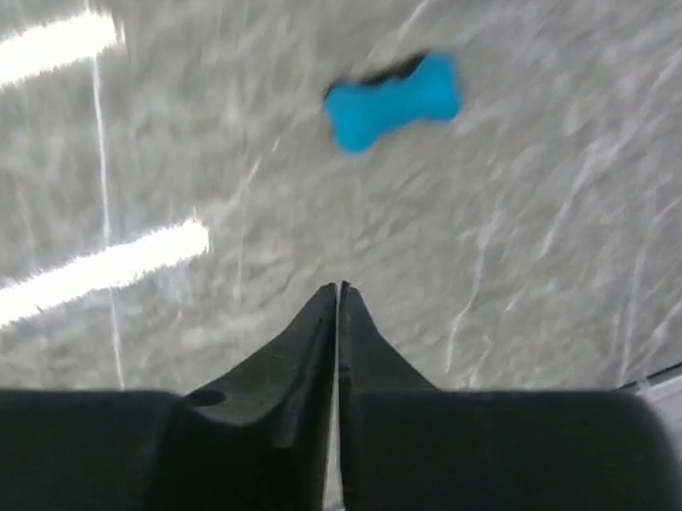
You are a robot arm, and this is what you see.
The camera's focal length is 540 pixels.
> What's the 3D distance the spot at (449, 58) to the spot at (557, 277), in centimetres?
17.0 cm
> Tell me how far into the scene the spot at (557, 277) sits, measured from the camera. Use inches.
14.6 in
